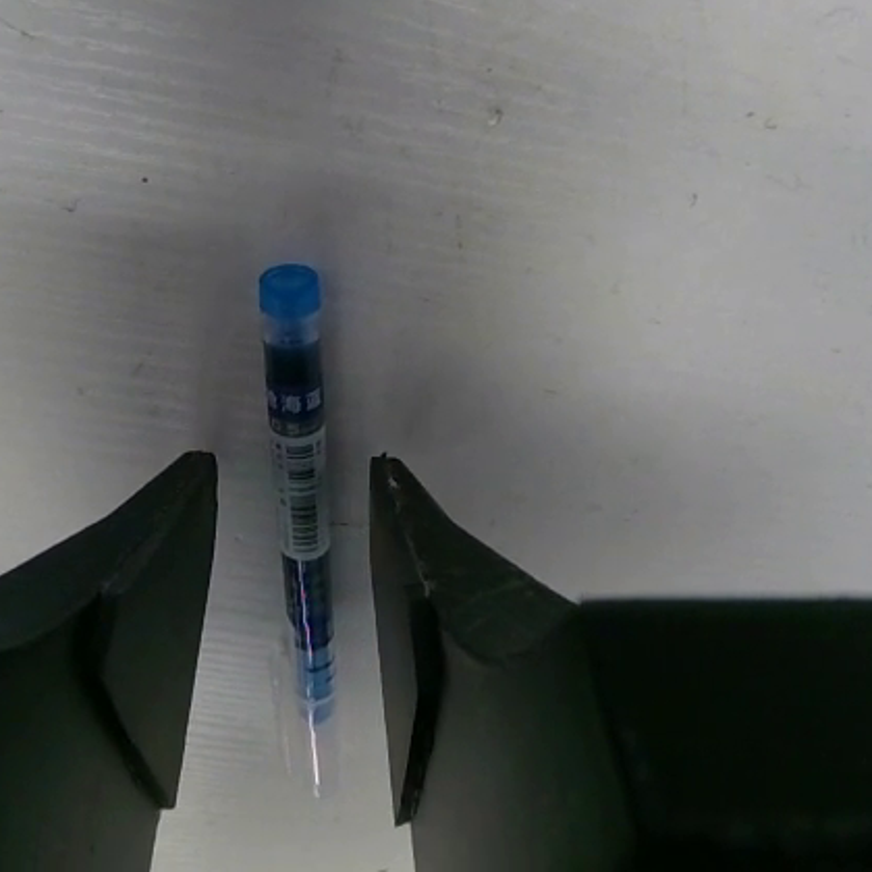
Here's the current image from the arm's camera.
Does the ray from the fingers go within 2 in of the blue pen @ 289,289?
yes
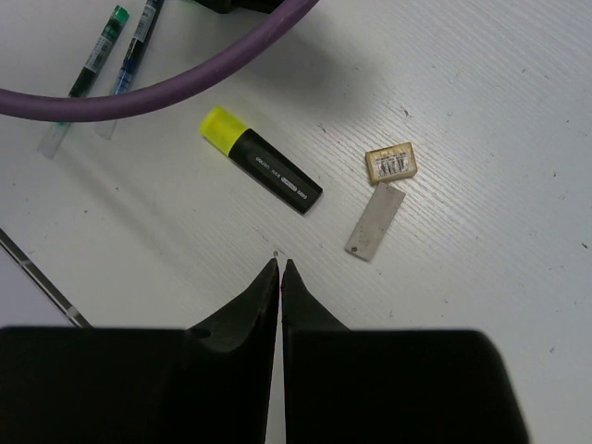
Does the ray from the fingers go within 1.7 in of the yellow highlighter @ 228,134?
no
